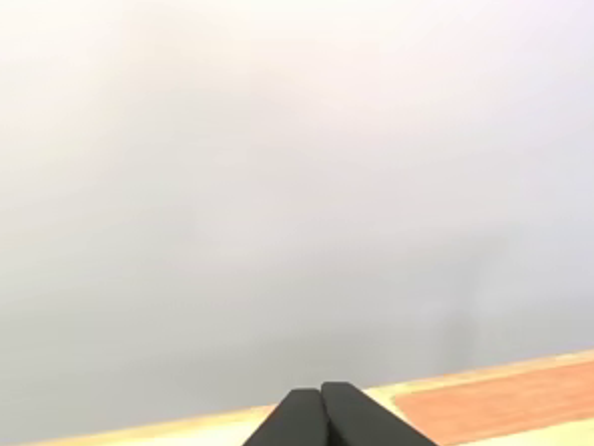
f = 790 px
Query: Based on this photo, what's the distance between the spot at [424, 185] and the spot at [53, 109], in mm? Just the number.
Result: 549
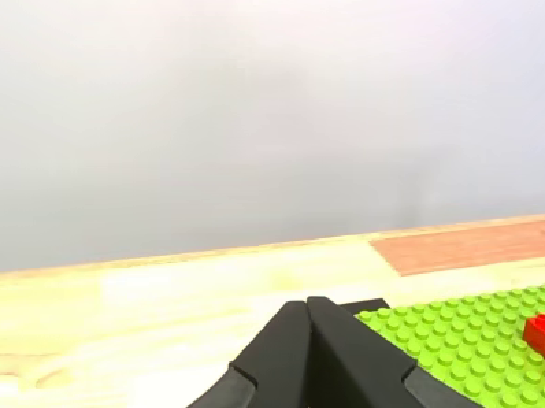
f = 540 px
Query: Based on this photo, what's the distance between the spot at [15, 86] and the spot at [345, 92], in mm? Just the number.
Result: 609
